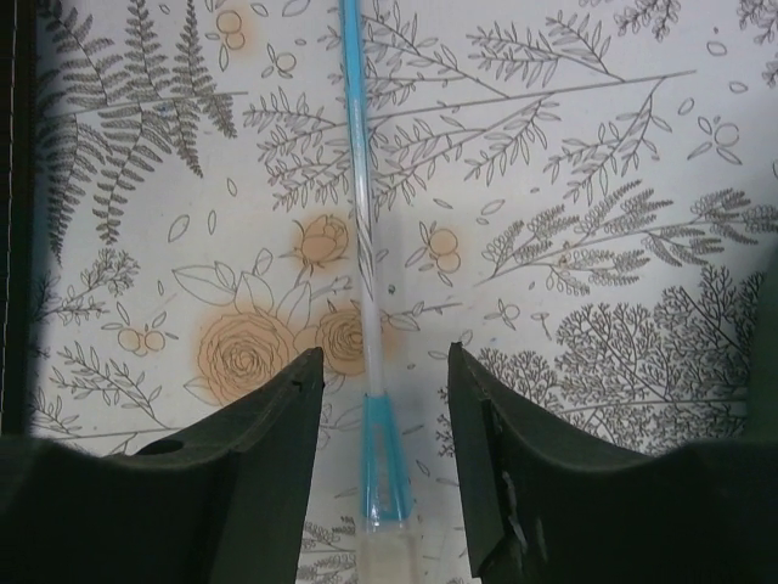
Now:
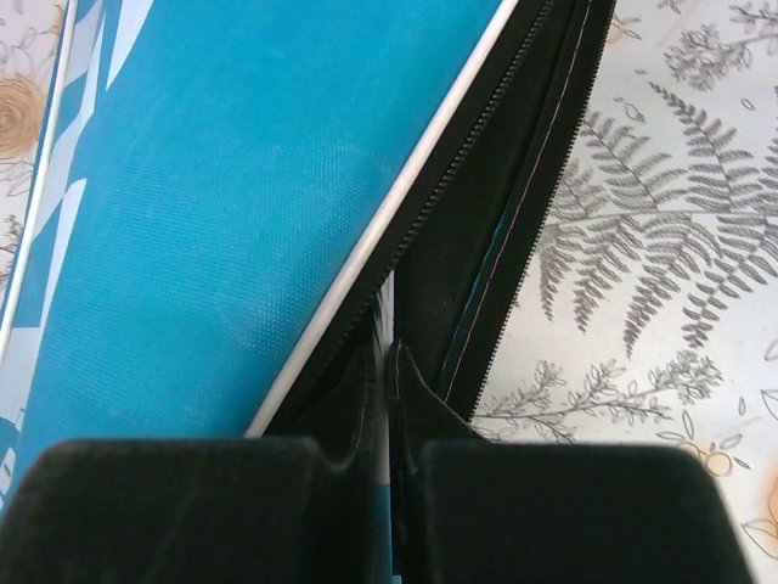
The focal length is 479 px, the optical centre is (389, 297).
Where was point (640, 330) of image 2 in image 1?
[61, 238]
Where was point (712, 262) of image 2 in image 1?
[105, 159]
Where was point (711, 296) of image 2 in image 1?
[112, 193]
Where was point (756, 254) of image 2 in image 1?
[139, 144]
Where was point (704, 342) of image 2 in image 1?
[117, 237]
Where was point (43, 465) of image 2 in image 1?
on the gripper
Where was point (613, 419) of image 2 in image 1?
[63, 322]
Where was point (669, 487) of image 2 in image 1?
on the gripper
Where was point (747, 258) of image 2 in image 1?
[132, 149]
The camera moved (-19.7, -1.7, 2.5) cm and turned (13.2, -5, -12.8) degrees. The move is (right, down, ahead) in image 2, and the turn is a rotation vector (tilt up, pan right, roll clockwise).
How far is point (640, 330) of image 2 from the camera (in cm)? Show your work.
Match in image 1: (61, 238)
Lens distortion: small
Without the rotation = (61, 238) rotated by (-13.2, 5, 12.8) degrees = (131, 286)
Shift in x = 131 - 640 = -509 px
Pixels from centre = 131 - 389 = -258 px
Depth = (focal length · move right - pixels from centre · move ahead) / shift = (479 · (-19.7) - (-258) · 2.5) / (-509) = (-9436.3 - (-645)) / (-509) = -8791.3 / (-509) = 17.3 cm
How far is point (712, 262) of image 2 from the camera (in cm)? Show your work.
Match in image 1: (105, 159)
Lens distortion: small
Without the rotation = (105, 159) rotated by (-13.2, 5, 12.8) degrees = (193, 226)
Shift in x = 193 - 712 = -519 px
Pixels from centre = 193 - 389 = -196 px
Depth = (focal length · move right - pixels from centre · move ahead) / shift = (479 · (-19.7) - (-196) · 2.5) / (-519) = (-9436.3 - (-490)) / (-519) = -8946.3 / (-519) = 17.2 cm
